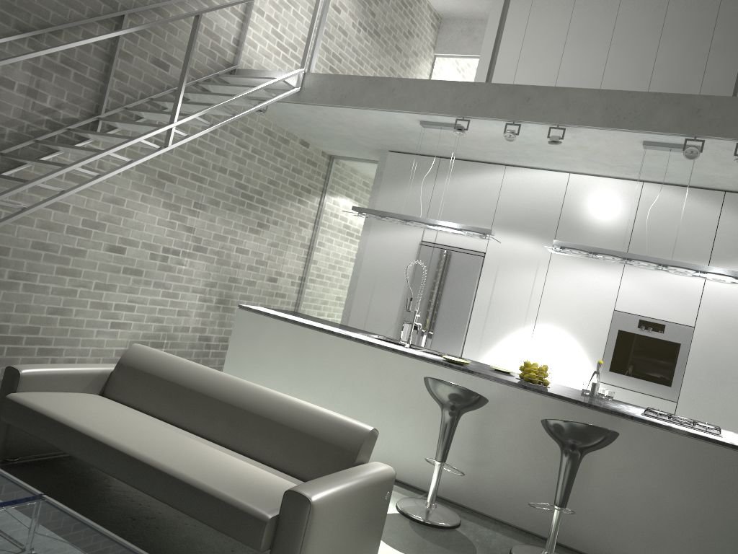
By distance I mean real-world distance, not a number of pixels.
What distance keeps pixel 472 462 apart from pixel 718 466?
1.58 meters

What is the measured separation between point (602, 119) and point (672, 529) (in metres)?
2.94

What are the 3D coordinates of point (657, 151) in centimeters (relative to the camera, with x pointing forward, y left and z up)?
(515, -233, 101)

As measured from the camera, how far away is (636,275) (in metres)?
6.06

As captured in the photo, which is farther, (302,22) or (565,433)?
(302,22)

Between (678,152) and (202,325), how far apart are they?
4.97 metres

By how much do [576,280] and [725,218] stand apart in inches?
55.1

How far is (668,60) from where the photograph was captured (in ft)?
26.8

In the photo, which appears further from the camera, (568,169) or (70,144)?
(568,169)

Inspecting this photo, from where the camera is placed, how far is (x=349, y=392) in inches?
203

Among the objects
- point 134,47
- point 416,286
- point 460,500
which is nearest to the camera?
point 460,500

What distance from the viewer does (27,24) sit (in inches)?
187

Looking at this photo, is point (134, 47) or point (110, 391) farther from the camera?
point (134, 47)

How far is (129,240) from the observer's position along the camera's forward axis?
5964mm

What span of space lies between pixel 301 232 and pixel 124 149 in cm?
298

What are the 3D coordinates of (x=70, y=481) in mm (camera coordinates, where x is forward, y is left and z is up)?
(3498, 1635, -1118)

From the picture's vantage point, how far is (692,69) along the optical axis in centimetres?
803

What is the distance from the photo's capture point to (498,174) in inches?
268

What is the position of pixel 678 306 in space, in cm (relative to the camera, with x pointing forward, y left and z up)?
(586, -284, -27)

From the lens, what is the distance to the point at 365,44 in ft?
28.8

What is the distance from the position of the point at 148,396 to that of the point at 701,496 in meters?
3.45

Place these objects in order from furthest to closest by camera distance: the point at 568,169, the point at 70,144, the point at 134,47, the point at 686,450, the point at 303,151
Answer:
the point at 303,151
the point at 568,169
the point at 134,47
the point at 70,144
the point at 686,450

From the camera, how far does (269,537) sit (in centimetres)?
262
